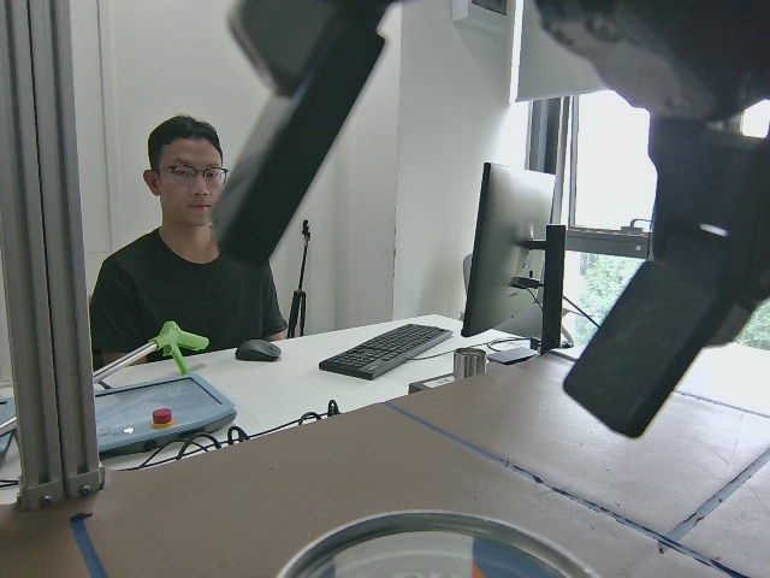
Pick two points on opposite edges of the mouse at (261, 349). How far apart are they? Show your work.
Actual size: about 9.9 cm
Edge pixels: (236, 349), (279, 349)
Size in the image = 279 - 236 = 43 px
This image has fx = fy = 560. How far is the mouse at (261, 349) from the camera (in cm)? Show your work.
Depth = focal length * actual size / size in the image = 560 * 9.9 / 43 = 128.9 cm
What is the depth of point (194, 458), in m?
0.613
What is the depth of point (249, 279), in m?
1.489
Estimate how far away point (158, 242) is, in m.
1.398
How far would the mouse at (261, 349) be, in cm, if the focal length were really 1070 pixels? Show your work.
Depth = focal length * actual size / size in the image = 1070 * 9.9 / 43 = 246.3 cm
